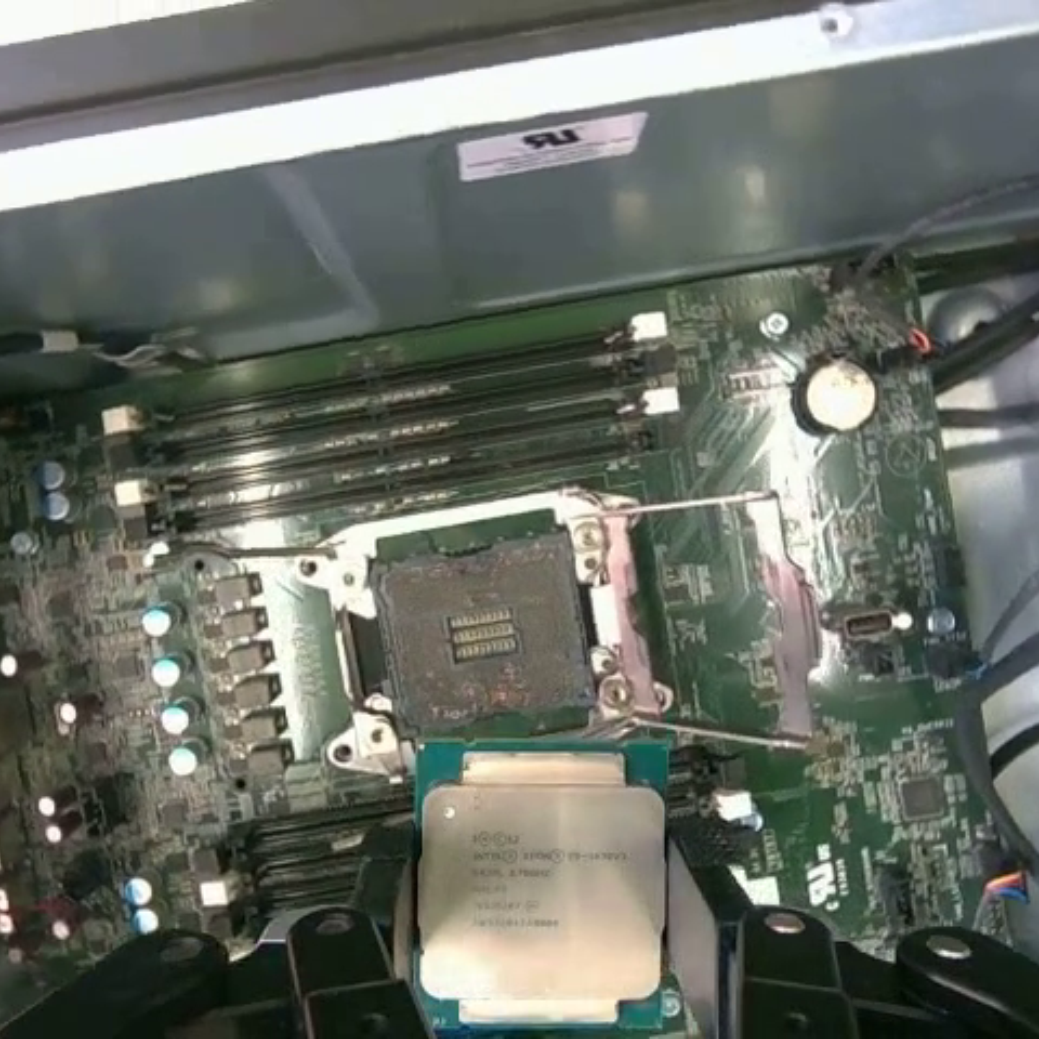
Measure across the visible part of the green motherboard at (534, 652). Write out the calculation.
Actual size ~ 28.3 cm
Edge pixels: (29, 725), (959, 592)
Size in the image = sqrt((959 - 29)**2 + (725 - 592)**2) = 939 px
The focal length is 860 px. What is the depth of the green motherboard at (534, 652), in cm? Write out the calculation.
Distance = focal length * actual size / size in the image = 860 * 28.3 / 939 = 25.9 cm
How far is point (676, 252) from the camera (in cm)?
22.6
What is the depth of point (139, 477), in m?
0.239
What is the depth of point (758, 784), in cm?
25.8
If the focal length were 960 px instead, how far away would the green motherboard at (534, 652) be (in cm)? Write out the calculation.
Distance = focal length * actual size / size in the image = 960 * 28.3 / 939 = 28.9 cm
